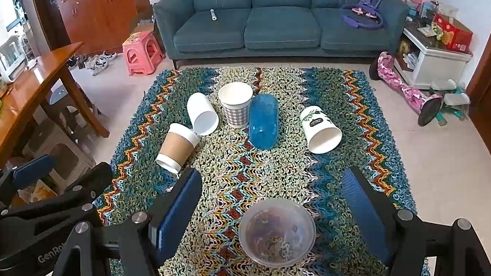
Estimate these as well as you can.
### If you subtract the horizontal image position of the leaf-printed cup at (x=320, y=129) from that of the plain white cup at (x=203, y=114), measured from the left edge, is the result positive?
No

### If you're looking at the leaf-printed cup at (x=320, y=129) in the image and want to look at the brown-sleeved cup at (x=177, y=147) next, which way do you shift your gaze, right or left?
Left

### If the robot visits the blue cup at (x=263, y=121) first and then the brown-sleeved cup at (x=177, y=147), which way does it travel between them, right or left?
Left

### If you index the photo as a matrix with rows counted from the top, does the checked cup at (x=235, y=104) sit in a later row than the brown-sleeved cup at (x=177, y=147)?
No

